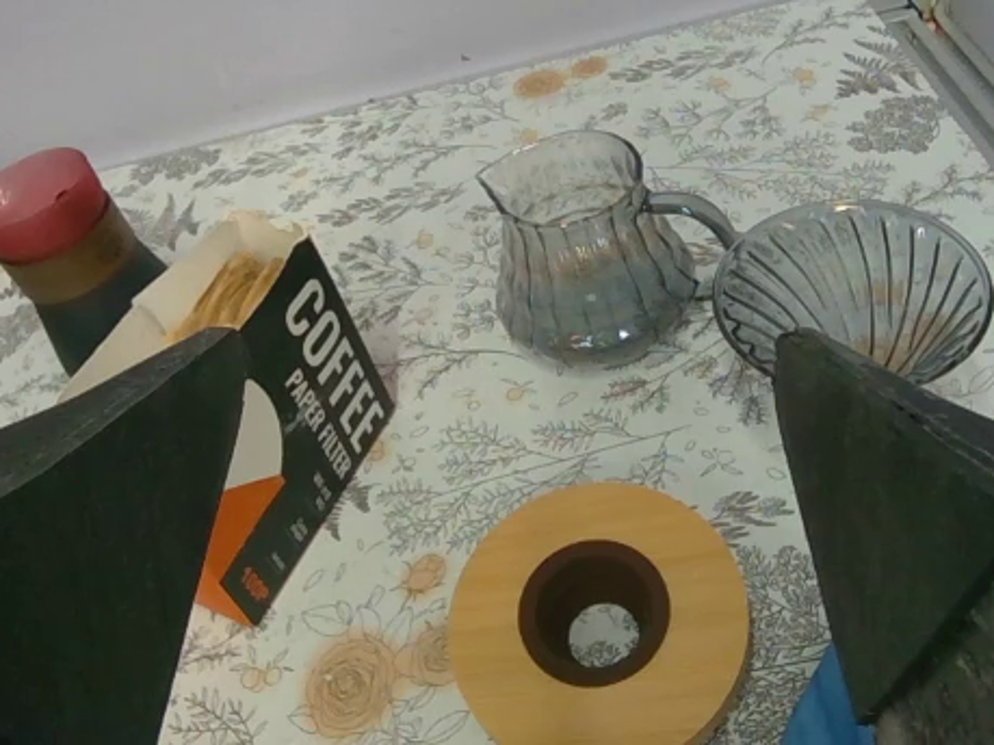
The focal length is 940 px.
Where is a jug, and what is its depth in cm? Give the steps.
Position in the image: (594, 289)
Edge pixels: (479, 172), (677, 319)
Size in the image = √((677 - 479)² + (319 - 172)²) = 247 px
Real size ≈ 12.9 cm
Distance from the camera = focal length × real size / size in the image = 940 × 12.9 / 247 = 49.1 cm
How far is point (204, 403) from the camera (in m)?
0.132
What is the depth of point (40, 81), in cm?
75.1
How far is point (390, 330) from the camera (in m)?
0.554
